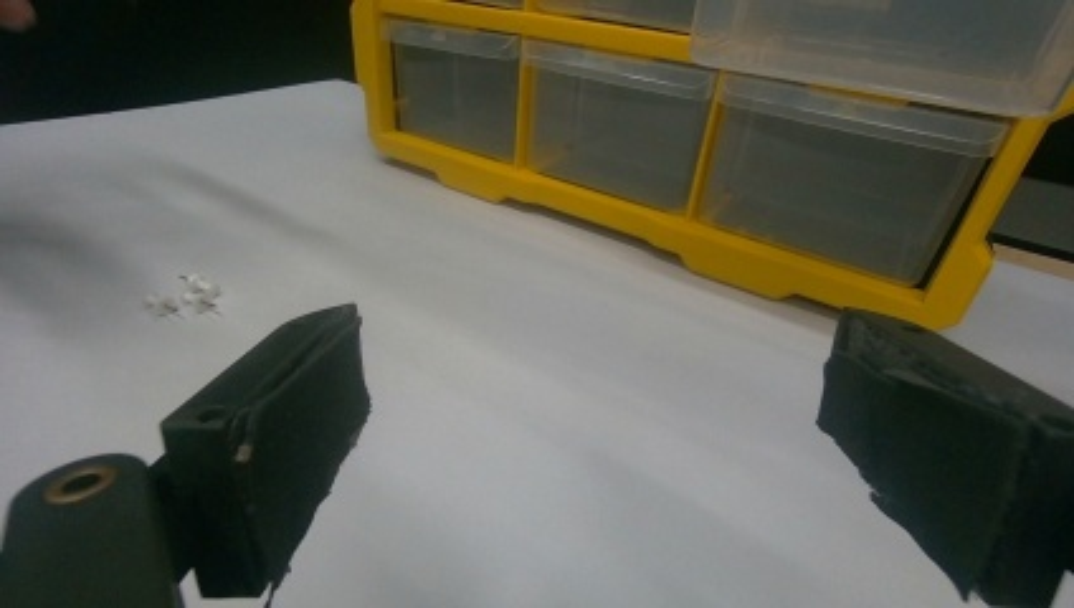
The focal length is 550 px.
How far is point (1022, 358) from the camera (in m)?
0.265
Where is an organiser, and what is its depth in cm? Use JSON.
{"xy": [621, 153], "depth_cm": 32.7}
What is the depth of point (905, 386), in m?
0.071
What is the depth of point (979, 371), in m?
0.068
